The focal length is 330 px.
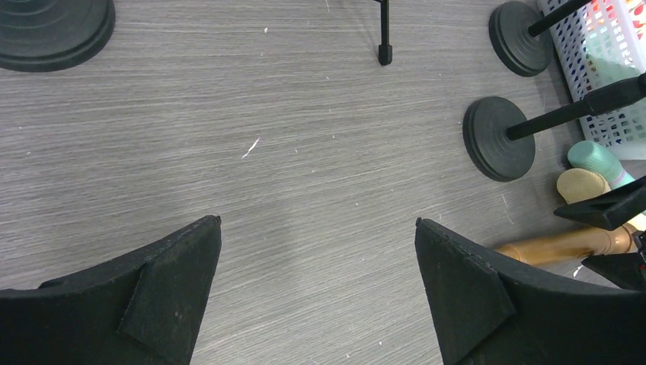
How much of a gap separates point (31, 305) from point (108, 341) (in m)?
0.02

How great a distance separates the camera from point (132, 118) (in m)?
0.26

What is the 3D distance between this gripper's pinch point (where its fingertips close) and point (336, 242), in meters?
0.16

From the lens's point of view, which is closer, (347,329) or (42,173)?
(42,173)

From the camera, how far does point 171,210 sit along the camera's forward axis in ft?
0.85

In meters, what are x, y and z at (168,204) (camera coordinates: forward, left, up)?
(0.258, 0.121, -0.015)

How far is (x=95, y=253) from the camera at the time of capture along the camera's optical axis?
234 mm

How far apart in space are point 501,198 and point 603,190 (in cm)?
13.2

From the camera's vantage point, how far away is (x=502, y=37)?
0.44 m

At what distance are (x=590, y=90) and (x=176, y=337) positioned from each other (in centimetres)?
57.9

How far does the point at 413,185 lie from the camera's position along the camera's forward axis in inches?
13.89

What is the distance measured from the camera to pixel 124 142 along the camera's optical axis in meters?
0.26

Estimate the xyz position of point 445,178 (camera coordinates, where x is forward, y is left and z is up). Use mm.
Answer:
(372, -139, 7)

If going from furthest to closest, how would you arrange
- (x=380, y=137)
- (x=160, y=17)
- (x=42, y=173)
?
(x=380, y=137), (x=160, y=17), (x=42, y=173)

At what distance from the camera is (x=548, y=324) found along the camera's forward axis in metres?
0.06

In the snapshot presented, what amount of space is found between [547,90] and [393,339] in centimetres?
42.6

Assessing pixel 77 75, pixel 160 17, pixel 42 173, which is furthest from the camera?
pixel 160 17

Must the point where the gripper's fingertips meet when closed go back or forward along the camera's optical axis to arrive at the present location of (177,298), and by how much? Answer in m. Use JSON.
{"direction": "back", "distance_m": 0.044}

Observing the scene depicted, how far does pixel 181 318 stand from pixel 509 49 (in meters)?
0.50

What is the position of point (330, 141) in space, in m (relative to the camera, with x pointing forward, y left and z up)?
(0.325, -0.008, 0.042)

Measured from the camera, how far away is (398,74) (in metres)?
0.38

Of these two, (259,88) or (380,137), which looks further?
(380,137)

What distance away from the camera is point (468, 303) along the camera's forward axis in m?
0.10

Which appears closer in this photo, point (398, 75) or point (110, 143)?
point (110, 143)

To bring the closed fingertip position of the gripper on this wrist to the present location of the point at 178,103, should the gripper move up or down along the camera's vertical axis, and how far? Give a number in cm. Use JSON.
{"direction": "up", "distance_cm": 8.6}

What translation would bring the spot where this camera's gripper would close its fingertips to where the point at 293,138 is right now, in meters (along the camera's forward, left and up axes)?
(0.161, 0.025, 0.062)

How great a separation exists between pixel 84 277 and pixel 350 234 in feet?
0.82
